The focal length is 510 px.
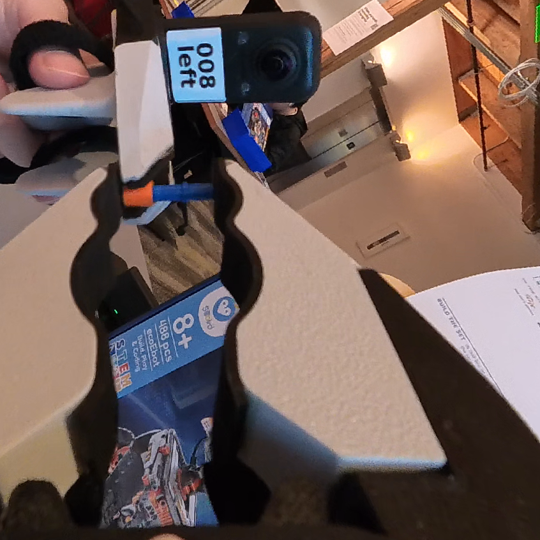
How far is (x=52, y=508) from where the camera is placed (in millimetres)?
58

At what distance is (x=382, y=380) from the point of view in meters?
0.080

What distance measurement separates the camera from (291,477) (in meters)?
0.074

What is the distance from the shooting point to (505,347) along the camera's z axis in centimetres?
55.0

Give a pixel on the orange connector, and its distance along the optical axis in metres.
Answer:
(136, 195), 0.134 metres

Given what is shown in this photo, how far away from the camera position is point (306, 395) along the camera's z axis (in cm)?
7.6

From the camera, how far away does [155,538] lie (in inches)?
2.16

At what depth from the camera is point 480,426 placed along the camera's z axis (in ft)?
0.252

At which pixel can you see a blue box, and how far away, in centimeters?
[165,393], 44.0 centimeters
